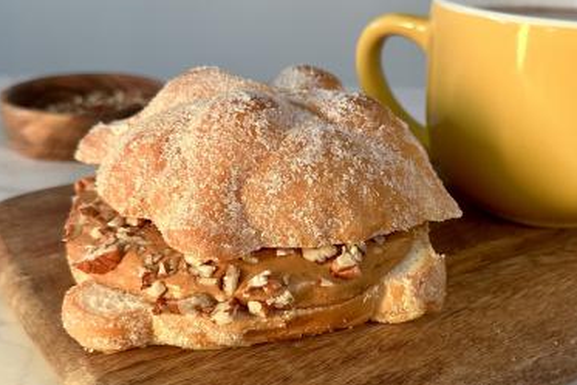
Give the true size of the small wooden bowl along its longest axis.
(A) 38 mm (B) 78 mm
(B) 78 mm
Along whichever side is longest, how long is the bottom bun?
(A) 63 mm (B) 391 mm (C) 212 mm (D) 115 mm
(D) 115 mm
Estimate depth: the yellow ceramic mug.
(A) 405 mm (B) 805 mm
(A) 405 mm
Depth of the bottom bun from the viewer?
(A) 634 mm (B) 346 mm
(B) 346 mm
